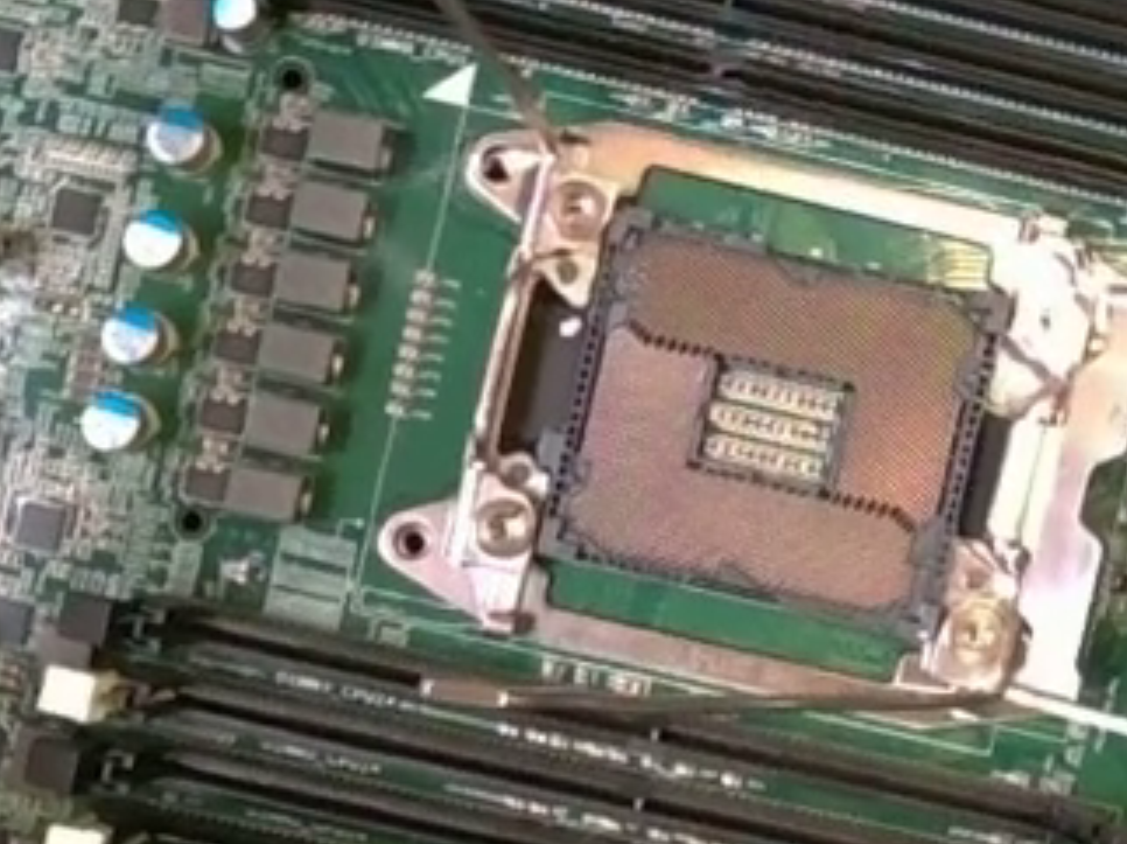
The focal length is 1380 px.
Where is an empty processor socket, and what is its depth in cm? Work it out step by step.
Location: (764, 429)
Edges: (581, 380), (967, 465)
Size in pixels = √((967 - 581)² + (465 - 380)²) = 395 px
True size ≈ 5.8 cm
Distance = focal length · true size / size in pixels = 1380 · 5.8 / 395 = 20.3 cm
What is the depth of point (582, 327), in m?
0.201
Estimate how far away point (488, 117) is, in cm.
20.2
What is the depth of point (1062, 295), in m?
0.201
